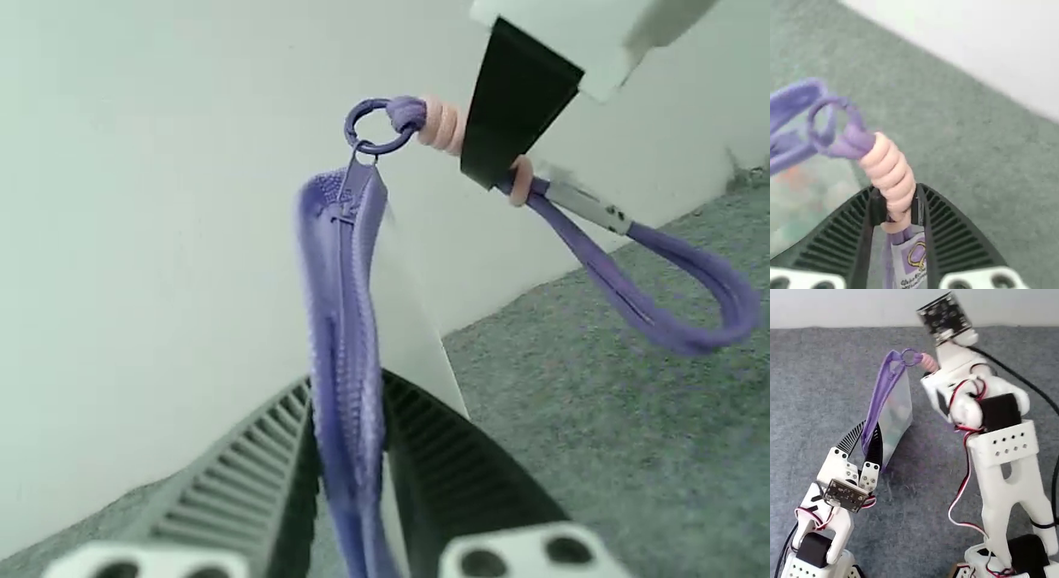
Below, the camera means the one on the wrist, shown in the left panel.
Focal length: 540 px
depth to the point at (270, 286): 46.2 centimetres
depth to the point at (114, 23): 37.8 centimetres
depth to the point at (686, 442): 31.2 centimetres
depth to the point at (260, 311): 46.3 centimetres
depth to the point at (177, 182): 41.8 centimetres
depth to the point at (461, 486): 9.0 centimetres
